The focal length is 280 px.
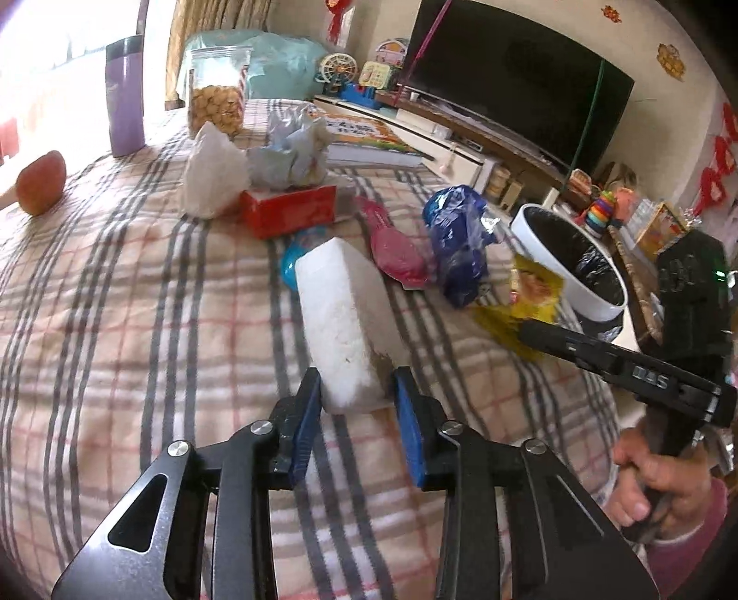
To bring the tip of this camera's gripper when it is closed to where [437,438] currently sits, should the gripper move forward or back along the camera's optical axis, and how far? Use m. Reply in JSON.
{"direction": "back", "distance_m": 0.057}

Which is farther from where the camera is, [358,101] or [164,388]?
[358,101]

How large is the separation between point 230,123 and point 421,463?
0.46 meters

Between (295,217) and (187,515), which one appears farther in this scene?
(295,217)

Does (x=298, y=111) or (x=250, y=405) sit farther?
(x=298, y=111)

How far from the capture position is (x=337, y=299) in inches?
4.79

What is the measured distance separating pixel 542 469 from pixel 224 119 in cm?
47.8

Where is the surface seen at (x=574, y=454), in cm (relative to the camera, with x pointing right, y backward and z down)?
(16.0, -13.8, 10.9)

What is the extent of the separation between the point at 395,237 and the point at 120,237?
228 millimetres

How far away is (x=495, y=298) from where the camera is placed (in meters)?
0.22

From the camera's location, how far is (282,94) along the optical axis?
1353mm

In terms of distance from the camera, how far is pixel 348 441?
0.13 m

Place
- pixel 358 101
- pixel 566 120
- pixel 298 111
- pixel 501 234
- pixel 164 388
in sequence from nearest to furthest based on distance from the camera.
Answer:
1. pixel 164 388
2. pixel 298 111
3. pixel 501 234
4. pixel 566 120
5. pixel 358 101

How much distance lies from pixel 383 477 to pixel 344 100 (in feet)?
6.21

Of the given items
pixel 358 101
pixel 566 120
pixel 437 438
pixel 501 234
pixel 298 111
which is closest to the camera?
pixel 437 438

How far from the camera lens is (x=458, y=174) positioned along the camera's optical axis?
4.163 ft

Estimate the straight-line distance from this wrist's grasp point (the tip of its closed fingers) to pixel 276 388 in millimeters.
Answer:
42

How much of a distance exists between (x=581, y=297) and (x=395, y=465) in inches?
10.33

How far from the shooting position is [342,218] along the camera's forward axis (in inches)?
8.91

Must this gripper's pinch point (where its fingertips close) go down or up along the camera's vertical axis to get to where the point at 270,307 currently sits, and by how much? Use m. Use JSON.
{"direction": "up", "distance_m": 0.032}

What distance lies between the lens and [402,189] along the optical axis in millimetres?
289

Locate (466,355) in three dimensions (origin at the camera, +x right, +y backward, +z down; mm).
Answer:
(73, -174, 34)

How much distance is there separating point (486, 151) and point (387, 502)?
156.6 centimetres

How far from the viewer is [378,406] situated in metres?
0.11

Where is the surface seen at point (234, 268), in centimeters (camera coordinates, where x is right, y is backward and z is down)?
(-8.1, -18.0, -2.4)

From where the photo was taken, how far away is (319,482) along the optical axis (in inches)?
4.47

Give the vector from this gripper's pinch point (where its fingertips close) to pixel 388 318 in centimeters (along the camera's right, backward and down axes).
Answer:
(1.6, -0.4, -2.8)
